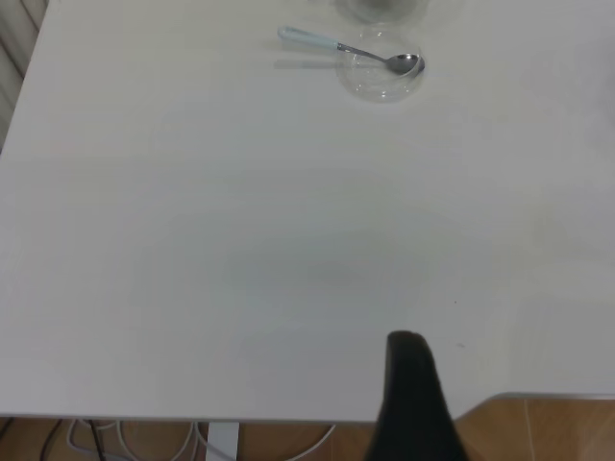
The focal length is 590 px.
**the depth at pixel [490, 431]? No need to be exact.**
1285 millimeters

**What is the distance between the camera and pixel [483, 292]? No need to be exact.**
480 millimeters

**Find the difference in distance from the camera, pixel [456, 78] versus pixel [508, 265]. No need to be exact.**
91 millimeters

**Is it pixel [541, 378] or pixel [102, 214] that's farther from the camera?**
Pixel [102, 214]

